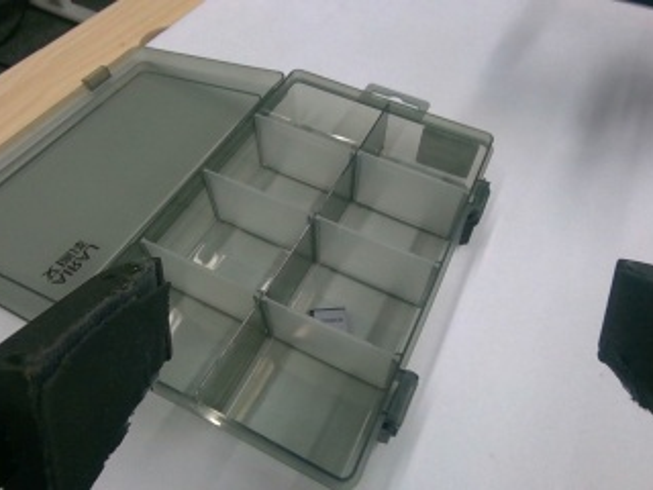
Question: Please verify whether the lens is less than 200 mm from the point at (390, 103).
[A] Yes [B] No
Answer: B

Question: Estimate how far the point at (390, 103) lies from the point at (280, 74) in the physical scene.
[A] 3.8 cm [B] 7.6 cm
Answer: B

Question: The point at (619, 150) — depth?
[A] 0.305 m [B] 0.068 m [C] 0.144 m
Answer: A

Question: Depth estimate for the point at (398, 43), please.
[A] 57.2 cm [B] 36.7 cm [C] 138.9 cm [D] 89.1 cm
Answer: B

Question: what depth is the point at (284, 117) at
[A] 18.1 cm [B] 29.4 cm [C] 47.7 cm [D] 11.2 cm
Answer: B

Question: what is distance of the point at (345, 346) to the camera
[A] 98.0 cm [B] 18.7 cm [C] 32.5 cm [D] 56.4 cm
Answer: B

